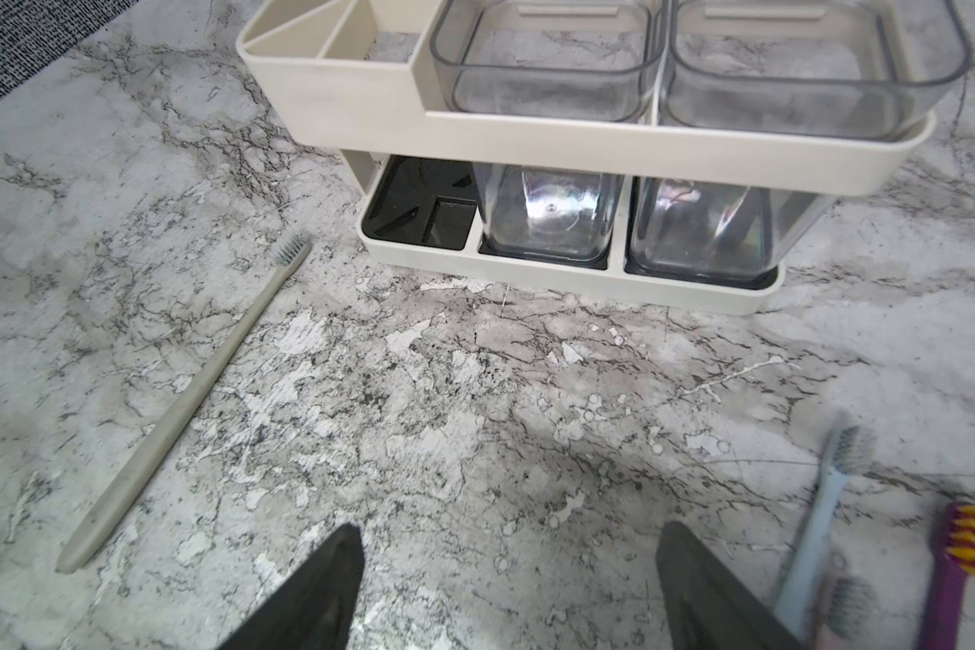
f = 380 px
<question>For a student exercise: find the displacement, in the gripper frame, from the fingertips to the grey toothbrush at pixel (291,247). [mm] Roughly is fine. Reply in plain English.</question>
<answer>It's 137 mm left, 26 mm up and 169 mm forward.</answer>
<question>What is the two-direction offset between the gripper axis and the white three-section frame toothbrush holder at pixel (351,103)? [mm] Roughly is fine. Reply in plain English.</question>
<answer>The in-plane displacement from the gripper axis to the white three-section frame toothbrush holder at pixel (351,103) amounts to 58 mm left and 95 mm up.</answer>
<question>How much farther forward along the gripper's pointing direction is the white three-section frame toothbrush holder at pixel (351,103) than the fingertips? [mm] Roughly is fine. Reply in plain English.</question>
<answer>That'd be 94 mm.</answer>
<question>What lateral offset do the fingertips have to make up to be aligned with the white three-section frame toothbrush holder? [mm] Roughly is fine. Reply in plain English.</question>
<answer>Looks like 58 mm left.</answer>
